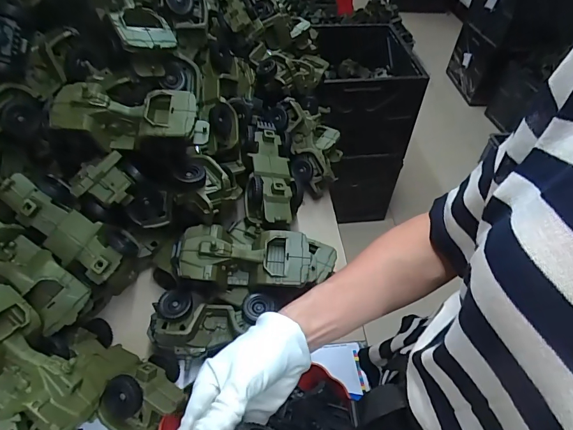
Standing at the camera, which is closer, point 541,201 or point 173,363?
point 541,201

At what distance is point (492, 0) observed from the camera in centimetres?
192.3

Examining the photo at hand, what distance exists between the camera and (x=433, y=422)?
0.885 ft

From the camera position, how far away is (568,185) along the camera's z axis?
19.1 cm

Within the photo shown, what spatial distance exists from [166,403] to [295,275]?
21.0 cm

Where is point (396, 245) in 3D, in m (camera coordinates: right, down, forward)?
(0.112, 0.032, 0.384)

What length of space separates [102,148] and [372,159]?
1.08 meters

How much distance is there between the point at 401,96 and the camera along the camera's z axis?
119.7 centimetres

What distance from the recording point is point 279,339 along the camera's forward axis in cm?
31.2

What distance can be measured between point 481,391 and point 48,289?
469mm

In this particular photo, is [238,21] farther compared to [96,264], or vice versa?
[238,21]

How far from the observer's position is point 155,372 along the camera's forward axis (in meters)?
0.45

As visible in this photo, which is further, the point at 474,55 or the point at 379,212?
the point at 474,55

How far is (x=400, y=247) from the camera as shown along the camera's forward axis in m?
0.38

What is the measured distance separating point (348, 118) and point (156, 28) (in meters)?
0.81

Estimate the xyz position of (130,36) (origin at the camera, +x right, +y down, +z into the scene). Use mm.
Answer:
(-199, -227, 481)

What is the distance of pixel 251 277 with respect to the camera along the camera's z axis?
51.2cm

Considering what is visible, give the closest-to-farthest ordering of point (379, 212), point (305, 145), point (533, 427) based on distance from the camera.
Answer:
point (533, 427) → point (305, 145) → point (379, 212)

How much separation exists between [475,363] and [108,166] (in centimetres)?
44.7

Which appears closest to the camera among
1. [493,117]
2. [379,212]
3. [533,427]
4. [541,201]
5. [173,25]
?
[533,427]

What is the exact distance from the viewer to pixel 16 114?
1.595 feet

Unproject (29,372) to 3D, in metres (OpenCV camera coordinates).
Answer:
(-0.266, 0.163, 0.390)

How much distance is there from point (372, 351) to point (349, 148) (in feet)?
3.19
